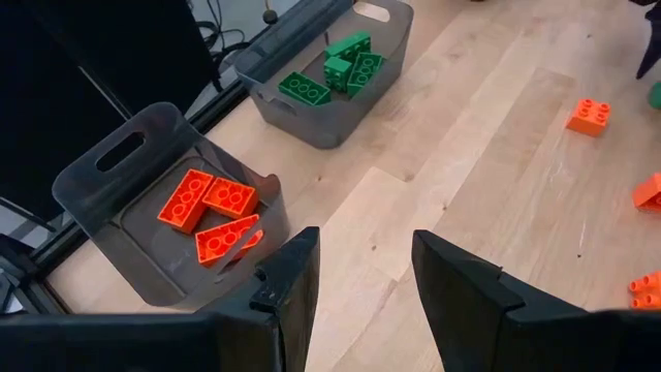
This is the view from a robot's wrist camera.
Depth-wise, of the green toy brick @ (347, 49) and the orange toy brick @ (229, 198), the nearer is the orange toy brick.
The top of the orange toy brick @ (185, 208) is 1.2 inches above the work surface.
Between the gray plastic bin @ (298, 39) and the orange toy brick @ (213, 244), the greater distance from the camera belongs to the gray plastic bin.
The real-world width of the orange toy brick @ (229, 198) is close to 1.4 inches.
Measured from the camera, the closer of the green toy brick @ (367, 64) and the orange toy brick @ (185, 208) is the orange toy brick.
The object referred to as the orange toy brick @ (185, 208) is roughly 2.5 inches long.
